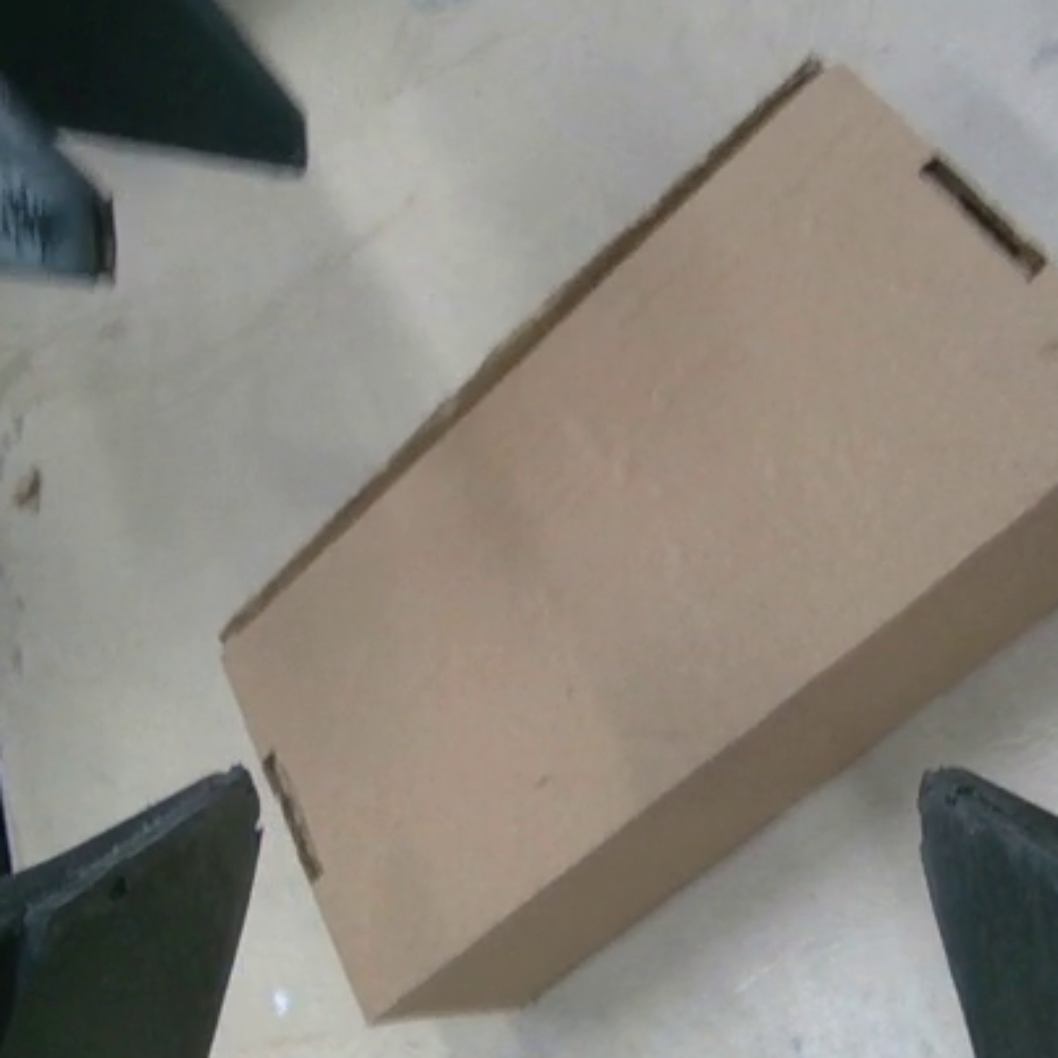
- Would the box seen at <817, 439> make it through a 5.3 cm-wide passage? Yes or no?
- no
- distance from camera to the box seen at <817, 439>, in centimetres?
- 19.5 cm.
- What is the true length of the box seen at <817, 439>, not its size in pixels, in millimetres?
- around 178 mm
